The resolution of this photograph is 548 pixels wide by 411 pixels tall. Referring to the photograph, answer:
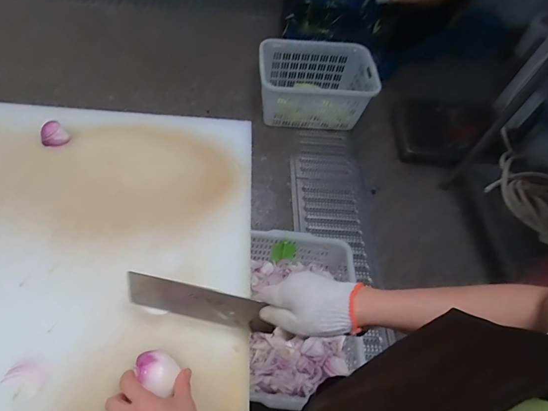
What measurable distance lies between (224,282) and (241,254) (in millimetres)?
56

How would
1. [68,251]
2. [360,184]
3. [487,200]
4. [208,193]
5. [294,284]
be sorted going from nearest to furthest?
[294,284], [68,251], [208,193], [487,200], [360,184]

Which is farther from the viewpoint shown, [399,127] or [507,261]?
[399,127]

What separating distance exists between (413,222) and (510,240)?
330 millimetres

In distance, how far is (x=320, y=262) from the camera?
1095mm

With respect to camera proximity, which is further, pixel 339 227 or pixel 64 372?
pixel 339 227

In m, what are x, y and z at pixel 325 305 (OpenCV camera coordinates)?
(0.056, 0.114, 0.422)

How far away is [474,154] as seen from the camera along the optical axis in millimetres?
1809

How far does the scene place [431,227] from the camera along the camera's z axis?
5.296 ft

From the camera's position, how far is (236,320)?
1.609 ft

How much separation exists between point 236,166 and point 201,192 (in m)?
0.083

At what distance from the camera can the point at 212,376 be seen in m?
0.497

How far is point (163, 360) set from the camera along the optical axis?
461 mm

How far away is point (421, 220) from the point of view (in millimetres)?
1641

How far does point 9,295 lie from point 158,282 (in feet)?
0.841

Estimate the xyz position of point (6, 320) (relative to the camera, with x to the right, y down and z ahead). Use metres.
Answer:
(-0.388, 0.166, 0.476)

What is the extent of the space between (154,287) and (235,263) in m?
0.183

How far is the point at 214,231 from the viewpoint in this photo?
0.641 m

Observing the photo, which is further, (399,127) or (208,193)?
(399,127)

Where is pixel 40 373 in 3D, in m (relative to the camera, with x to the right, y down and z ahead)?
(-0.321, 0.231, 0.456)

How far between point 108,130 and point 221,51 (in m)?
1.197

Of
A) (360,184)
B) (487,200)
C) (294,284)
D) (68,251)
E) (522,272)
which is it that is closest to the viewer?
(294,284)

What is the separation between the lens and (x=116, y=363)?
485 millimetres
